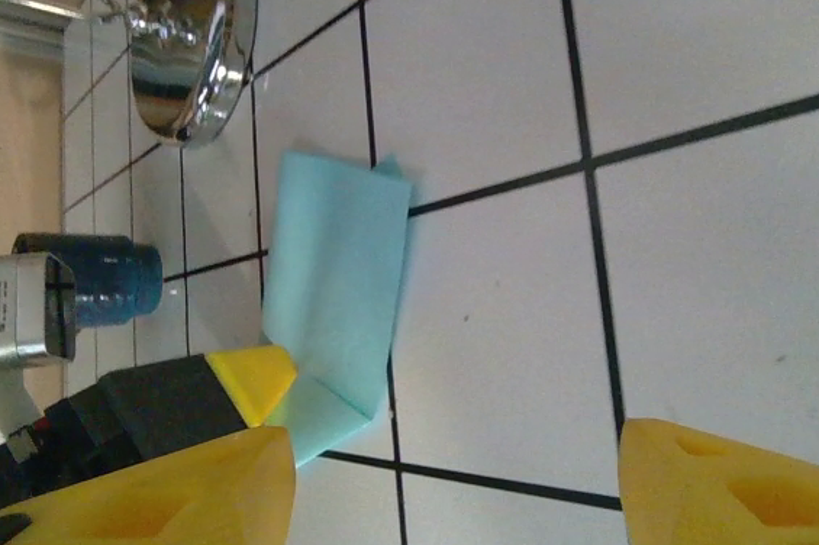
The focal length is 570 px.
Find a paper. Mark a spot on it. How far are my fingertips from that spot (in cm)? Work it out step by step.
Where the fingertips would meet: pixel (452, 453), depth ≈ 9.3 cm
Paper: pixel (342, 213), depth ≈ 26.0 cm
Ahead = object depth − fingertip depth = 26.0 − 9.3 = 16.7 cm
Right of the fingertips ≈ -4.6 cm
Down from the fingertips ≈ -4.7 cm
Straight-line distance = √(ahead² + right² + down²) = √(16.7² + (-4.6)² + (-4.7)²) = 17.9 cm
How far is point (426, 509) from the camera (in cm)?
21.8
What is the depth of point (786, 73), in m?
0.14
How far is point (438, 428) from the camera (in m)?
0.21
